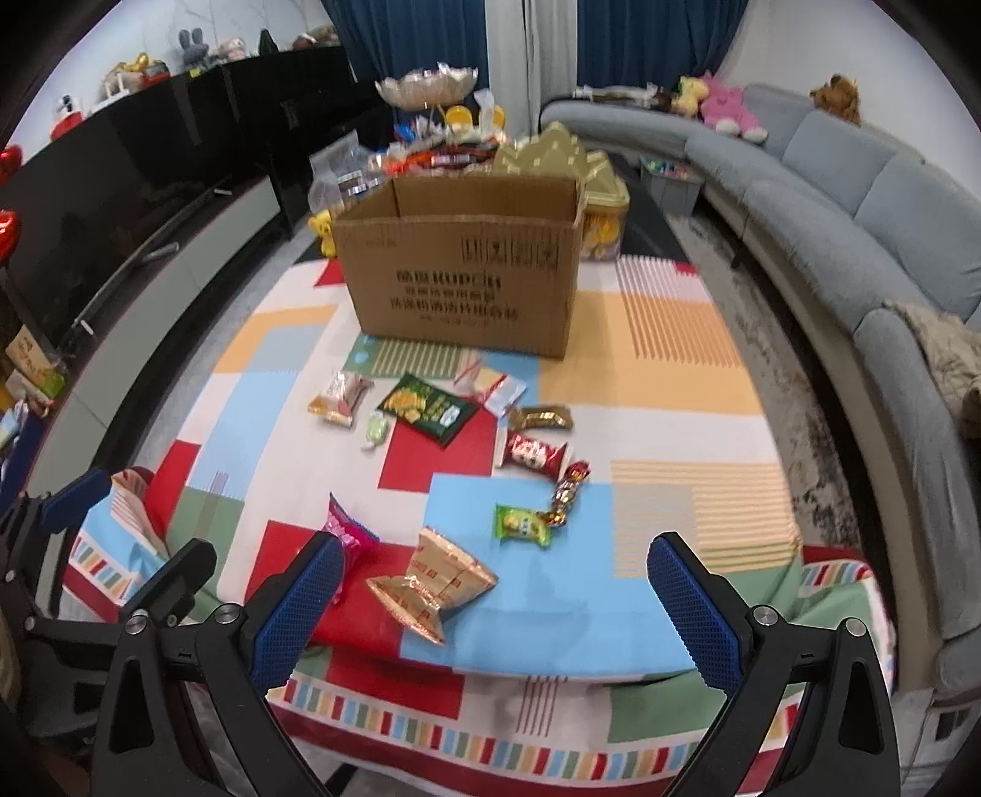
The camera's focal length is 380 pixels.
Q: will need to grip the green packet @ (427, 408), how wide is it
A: 45 mm
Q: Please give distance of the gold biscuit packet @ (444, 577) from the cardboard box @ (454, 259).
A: 253 mm
